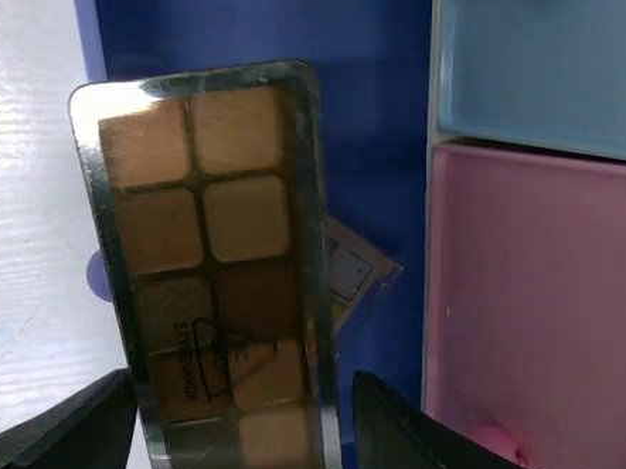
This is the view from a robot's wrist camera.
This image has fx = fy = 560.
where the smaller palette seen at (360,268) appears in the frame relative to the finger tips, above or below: Above.
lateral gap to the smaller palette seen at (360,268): Right: 1.8 inches.
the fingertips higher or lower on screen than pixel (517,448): Higher.
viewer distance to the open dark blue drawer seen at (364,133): 8.5 inches.
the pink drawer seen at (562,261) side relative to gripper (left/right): Right.
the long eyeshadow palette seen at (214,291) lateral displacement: Left: 0.2 inches.
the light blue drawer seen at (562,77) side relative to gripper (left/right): Right.
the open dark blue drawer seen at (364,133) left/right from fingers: Right: 1.8 inches.
